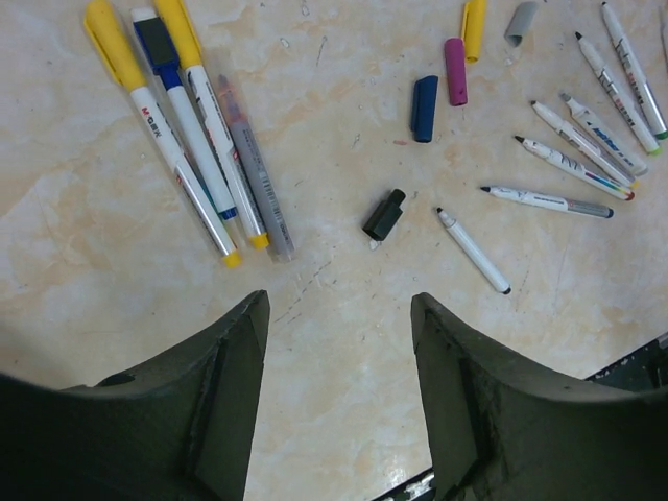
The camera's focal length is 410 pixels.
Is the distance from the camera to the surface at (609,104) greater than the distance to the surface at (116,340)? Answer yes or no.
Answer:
Yes
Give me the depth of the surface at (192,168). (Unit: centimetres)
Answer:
21.0
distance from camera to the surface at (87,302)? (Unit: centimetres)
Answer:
20.1
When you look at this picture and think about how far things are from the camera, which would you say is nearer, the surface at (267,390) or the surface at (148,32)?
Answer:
surface at (148,32)
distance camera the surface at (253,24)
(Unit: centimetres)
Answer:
22.6
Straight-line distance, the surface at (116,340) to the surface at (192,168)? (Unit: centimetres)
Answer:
9.6
